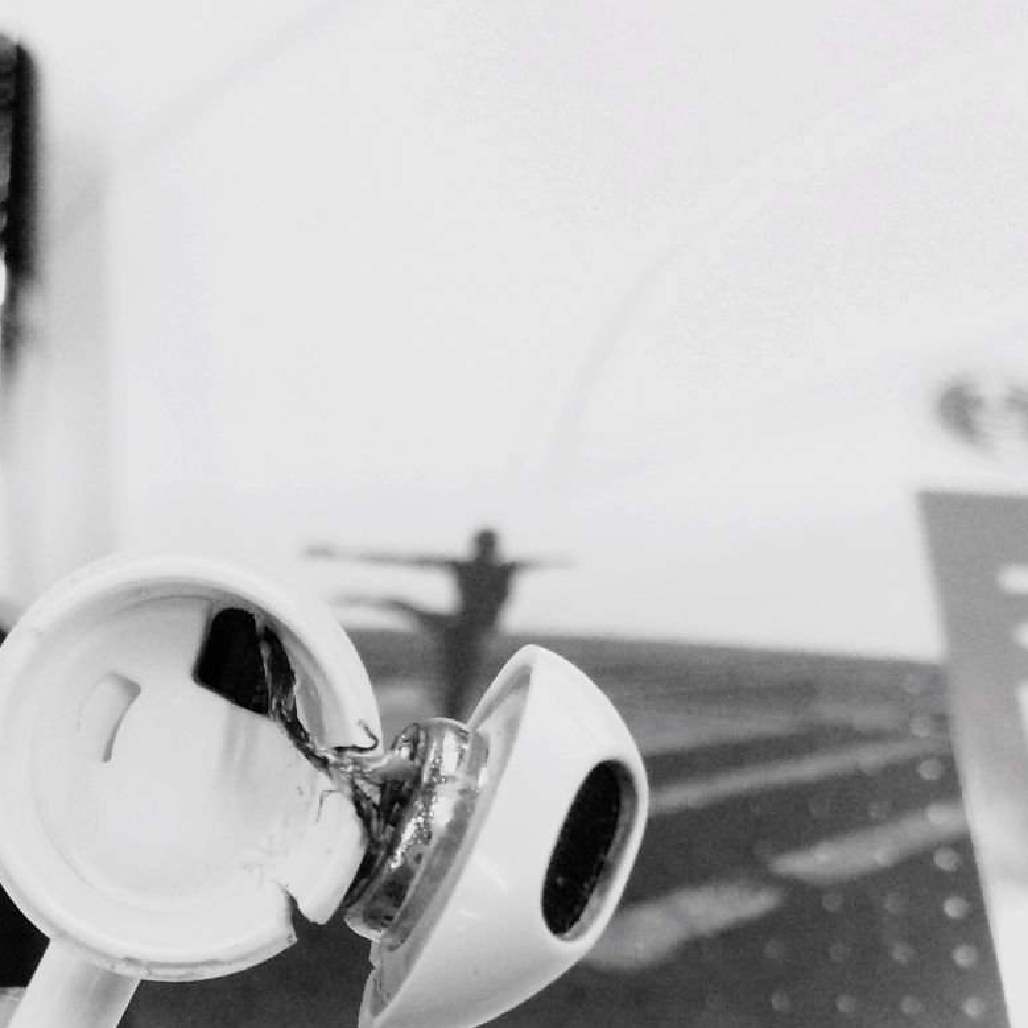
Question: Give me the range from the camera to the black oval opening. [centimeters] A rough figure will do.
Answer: 9 centimetres

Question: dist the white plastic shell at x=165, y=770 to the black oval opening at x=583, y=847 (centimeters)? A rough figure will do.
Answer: 2 centimetres

